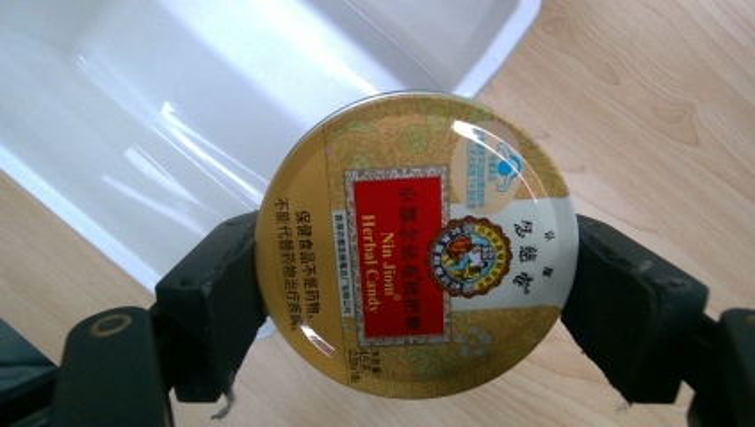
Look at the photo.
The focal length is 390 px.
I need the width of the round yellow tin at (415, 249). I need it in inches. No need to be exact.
3

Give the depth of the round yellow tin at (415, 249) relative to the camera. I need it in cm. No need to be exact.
8

